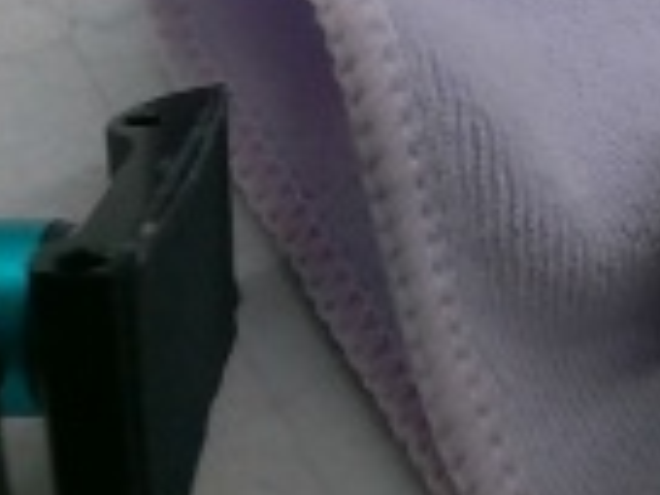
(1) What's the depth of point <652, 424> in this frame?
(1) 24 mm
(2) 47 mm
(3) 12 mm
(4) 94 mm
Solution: (4)
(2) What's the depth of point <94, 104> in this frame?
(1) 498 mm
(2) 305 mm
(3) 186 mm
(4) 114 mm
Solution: (4)
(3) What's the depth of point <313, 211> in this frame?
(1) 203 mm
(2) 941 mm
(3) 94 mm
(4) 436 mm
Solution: (3)
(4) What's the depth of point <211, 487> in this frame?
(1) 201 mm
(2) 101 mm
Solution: (2)
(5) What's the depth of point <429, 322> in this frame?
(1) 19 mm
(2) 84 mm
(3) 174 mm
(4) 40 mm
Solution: (2)
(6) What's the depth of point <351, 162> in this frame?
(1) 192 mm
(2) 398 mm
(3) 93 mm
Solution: (3)
